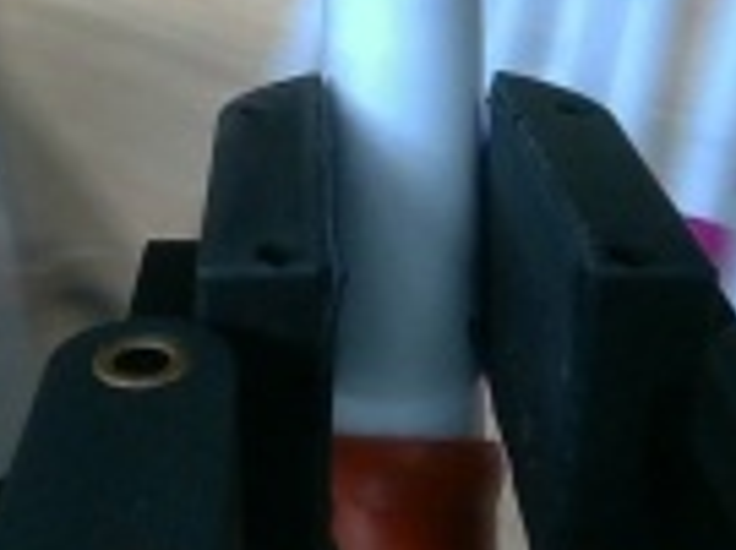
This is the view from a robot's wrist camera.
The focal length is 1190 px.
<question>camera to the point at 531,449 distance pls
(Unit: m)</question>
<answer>0.087 m, roughly.</answer>
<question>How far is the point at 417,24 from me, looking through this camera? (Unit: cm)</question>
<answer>It's about 9.9 cm away.</answer>
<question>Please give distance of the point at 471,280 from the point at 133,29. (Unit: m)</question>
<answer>Around 0.274 m, point to point.</answer>
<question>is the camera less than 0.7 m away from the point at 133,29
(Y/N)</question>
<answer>Y.</answer>
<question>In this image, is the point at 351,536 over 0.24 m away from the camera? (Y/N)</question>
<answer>N.</answer>
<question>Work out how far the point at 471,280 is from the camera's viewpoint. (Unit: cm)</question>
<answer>That's 10.1 cm.</answer>
